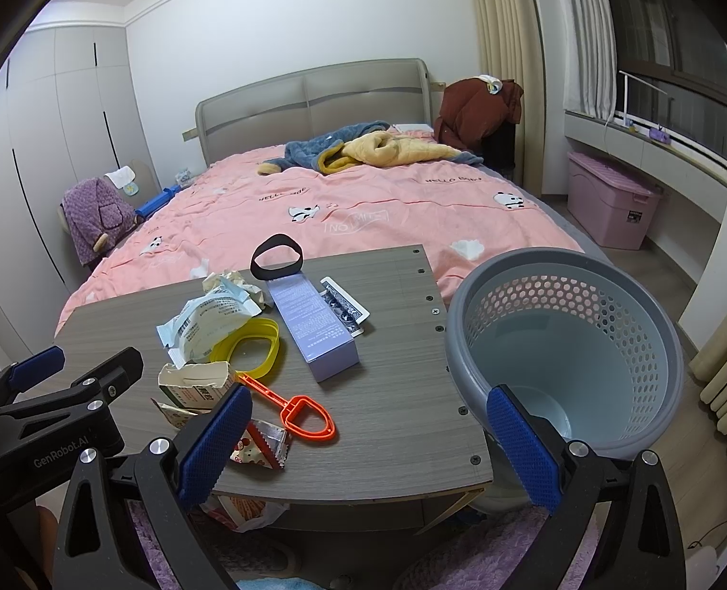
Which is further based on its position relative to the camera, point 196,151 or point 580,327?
point 196,151

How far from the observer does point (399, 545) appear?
20.64 inches

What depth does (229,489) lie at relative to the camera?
0.17 m

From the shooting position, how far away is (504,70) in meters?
1.52

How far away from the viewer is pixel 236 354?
286 millimetres

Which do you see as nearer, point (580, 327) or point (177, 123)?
point (580, 327)

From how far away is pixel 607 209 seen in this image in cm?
122.9

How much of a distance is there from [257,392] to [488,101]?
5.280ft

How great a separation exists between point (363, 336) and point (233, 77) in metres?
2.56

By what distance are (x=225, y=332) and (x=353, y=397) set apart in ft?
0.47

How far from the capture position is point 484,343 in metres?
0.36

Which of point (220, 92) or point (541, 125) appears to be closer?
point (541, 125)

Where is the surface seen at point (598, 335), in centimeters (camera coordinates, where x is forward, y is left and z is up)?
(30.2, -31.8, -5.2)

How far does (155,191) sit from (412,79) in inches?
84.91

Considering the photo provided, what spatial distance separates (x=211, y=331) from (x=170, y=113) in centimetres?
277.3

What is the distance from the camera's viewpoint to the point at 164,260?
68.1 cm

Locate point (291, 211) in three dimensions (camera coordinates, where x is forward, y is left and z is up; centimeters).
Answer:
(73.9, 19.1, 22.1)

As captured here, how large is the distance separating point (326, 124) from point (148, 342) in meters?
2.14

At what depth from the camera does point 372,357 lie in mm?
262

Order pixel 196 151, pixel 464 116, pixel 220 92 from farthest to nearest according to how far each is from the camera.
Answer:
pixel 196 151 > pixel 220 92 > pixel 464 116

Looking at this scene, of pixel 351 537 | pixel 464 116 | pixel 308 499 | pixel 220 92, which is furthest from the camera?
pixel 220 92

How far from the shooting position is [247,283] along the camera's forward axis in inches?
15.22

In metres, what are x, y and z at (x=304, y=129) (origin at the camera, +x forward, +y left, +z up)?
(1.972, 0.456, 1.269)
